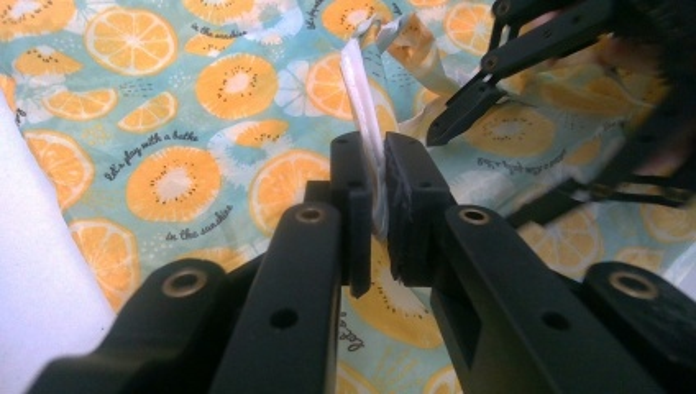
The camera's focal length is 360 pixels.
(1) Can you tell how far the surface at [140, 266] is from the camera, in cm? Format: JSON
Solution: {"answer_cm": 16.9}
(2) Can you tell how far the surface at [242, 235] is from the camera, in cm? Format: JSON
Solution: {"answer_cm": 17.2}
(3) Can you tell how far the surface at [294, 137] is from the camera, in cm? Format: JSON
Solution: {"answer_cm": 20.1}
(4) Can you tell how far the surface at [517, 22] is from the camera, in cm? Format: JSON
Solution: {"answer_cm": 19.1}
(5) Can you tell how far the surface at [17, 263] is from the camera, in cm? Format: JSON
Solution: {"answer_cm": 16.8}
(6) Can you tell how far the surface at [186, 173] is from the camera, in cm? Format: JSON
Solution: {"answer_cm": 18.3}
